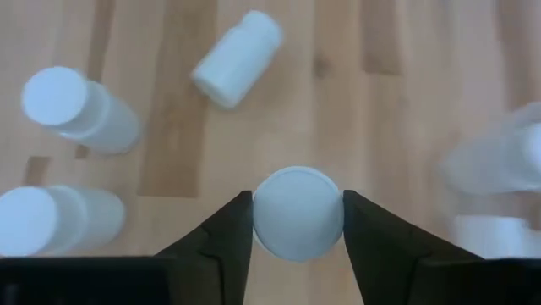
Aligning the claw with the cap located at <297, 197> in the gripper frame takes 0.0 inches left and 0.2 inches up.
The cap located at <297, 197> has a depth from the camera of 4.0 inches.
